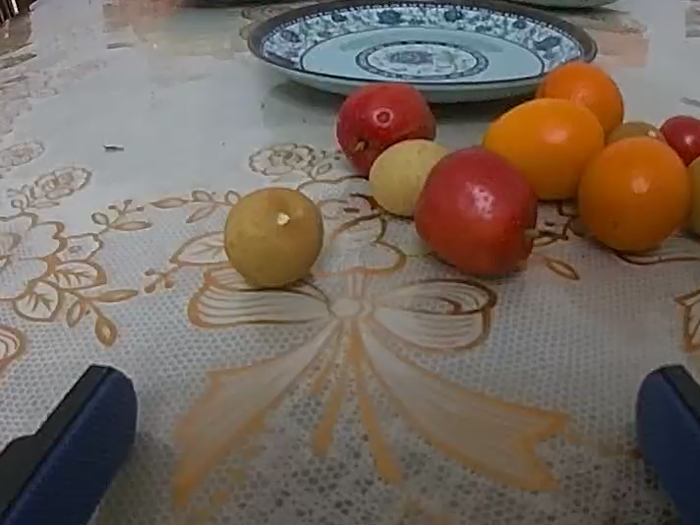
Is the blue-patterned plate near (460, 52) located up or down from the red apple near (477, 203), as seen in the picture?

up

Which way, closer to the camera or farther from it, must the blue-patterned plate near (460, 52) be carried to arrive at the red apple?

closer

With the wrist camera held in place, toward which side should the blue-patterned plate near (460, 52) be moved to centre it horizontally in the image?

left

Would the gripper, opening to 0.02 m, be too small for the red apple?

yes

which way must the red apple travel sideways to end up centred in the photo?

left

